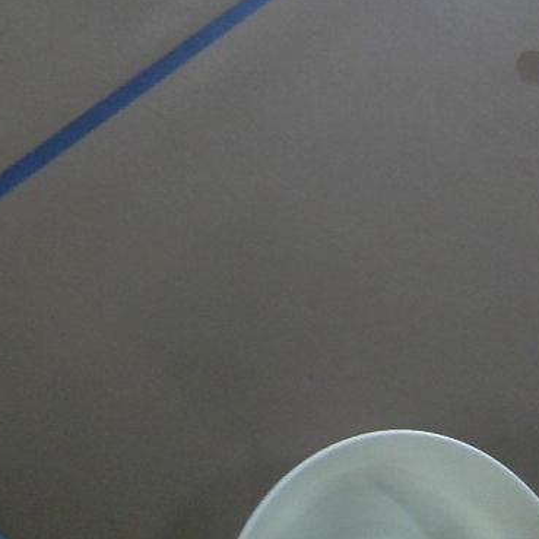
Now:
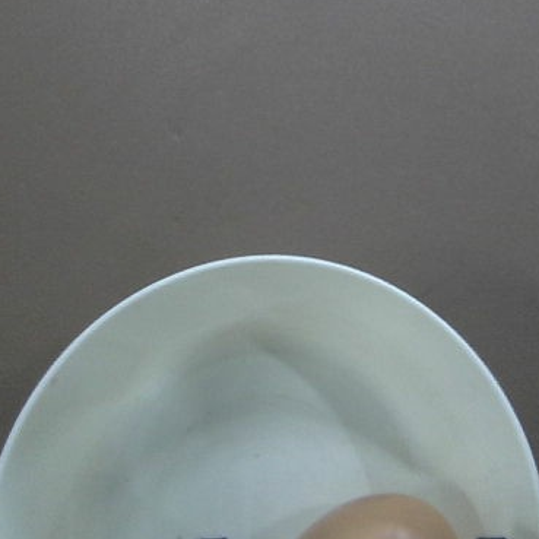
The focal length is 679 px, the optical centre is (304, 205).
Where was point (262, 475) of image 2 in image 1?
out of view
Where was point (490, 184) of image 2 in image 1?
[483, 314]
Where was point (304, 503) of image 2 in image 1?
out of view
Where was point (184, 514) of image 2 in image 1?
out of view
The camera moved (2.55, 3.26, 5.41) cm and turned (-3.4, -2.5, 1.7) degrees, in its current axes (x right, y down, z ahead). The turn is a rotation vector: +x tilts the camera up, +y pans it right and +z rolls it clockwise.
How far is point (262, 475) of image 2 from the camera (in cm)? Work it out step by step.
Same point in image 1: out of view, so can't triangulate
Depth by eye ≈ 19.3 cm
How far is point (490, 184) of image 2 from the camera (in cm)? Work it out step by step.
Same point in image 1: (483, 314)
Lens distortion: small
Without the rotation = (483, 314) rotated by (3.4, 2.5, -1.7) degrees = (516, 268)
Parallax in y = 268 - 184 = 84 px
Pixels from centre = 268 - 205 = 63 px
Depth = (focal length * move down - pixels from centre * move ahead) / parallax = (679 * 3.26 - 63 * 5.41) / 84 = (2213.54 - 340.83) / 84 = 1872.71 / 84 = 22.3 cm
